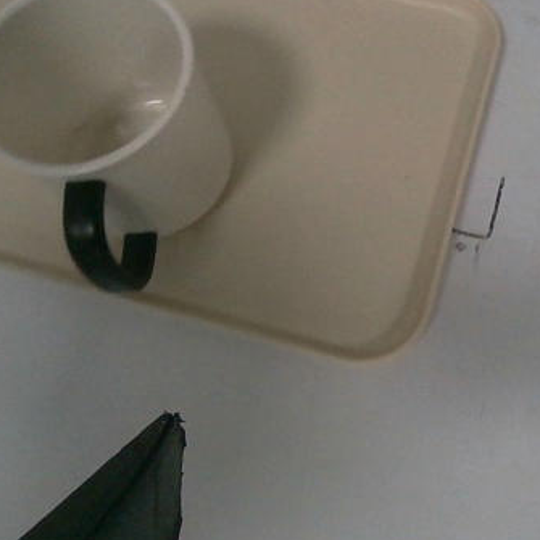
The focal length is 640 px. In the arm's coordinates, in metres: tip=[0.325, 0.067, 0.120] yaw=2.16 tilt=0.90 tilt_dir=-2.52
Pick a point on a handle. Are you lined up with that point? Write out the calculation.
Handle: at (84, 194)
Where the gripper would land, going straight down: (400, 486)
Error right in the image ≈ -0.126 m
Error up in the image ≈ 0.105 m
Image right, in the arm's axes = (cos(yaw), sin(yaw)) = (cos(2.16), sin(2.16)) = (-0.556, 0.831)
Image up, in the arm's axes = (-sin(yaw), cos(yaw)) = (-0.831, -0.556)
Move = error right × image right + error up × image up = -0.126 × (-0.556, 0.831) + 0.105 × (-0.831, -0.556) = (-0.017, -0.163) m
Goal = tip + move = (0.325, 0.067) + (-0.017, -0.163) = (0.308, -0.096) m
Length of the move = √((-0.017)² + (-0.163)²) = 0.164 m
Lined up (within 0.02 m)? 0.164 ≥ 0.02, so no
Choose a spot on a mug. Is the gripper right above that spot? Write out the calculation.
Mug: at (84, 89)
Where the gripper would land, going straight down: (400, 486)
Error right in the image ≈ -0.155 m
Error up in the image ≈ 0.182 m
Image right, in the arm's axes = (cos(yaw), sin(yaw)) = (cos(2.16), sin(2.16)) = (-0.556, 0.831)
Image up, in the arm's axes = (-sin(yaw), cos(yaw)) = (-0.831, -0.556)
Move = error right × image right + error up × image up = -0.155 × (-0.556, 0.831) + 0.182 × (-0.831, -0.556) = (-0.065, -0.230) m
Goal = tip + move = (0.325, 0.067) + (-0.065, -0.230) = (0.260, -0.163) m
Length of the move = √((-0.065)² + (-0.230)²) = 0.239 m
Lined up (within 0.02 m)? 0.239 ≥ 0.02, so no
